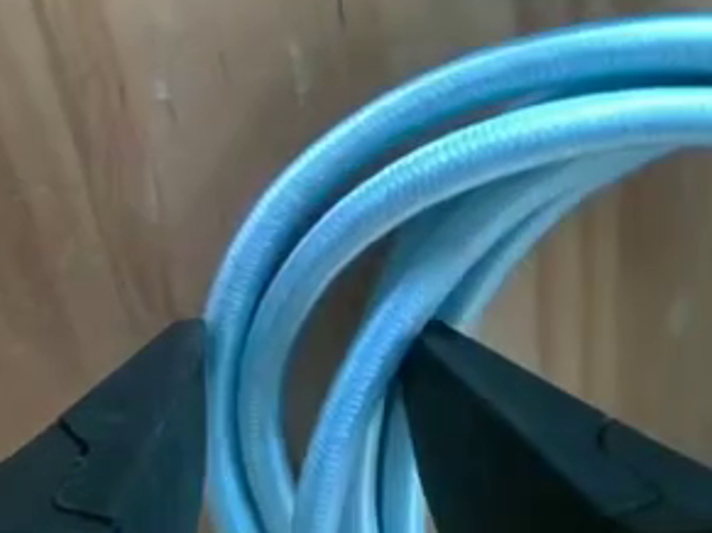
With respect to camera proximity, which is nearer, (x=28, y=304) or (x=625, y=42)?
(x=625, y=42)

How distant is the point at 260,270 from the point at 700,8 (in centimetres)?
6.5

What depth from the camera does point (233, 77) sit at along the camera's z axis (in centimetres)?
10.1

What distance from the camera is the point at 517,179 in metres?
0.100

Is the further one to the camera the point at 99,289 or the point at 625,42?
the point at 99,289

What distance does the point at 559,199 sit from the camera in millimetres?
104

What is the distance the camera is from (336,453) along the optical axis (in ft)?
0.344

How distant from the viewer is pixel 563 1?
0.102m

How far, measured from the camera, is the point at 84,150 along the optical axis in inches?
4.02

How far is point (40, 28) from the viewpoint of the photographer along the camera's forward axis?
3.73 inches

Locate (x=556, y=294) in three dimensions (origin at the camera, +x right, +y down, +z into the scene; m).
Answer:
(0.028, 0.004, 0.120)

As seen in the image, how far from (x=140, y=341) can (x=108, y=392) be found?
37 millimetres

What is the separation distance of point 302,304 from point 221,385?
16mm

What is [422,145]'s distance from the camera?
0.322 ft

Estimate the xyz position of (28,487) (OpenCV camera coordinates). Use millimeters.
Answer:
(-26, 17, 60)

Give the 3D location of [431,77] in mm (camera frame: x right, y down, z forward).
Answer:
(9, -22, 92)

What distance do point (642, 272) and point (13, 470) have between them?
9.1 centimetres

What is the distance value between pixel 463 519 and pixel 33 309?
0.066m

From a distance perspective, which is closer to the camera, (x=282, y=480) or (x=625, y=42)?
(x=625, y=42)

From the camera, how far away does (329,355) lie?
0.382 ft
